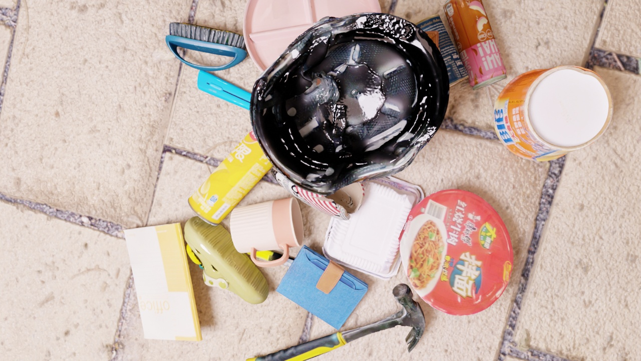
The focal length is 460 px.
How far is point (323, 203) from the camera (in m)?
0.71
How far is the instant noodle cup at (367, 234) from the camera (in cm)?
76.7
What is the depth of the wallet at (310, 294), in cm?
78.6
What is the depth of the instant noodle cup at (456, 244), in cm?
72.8
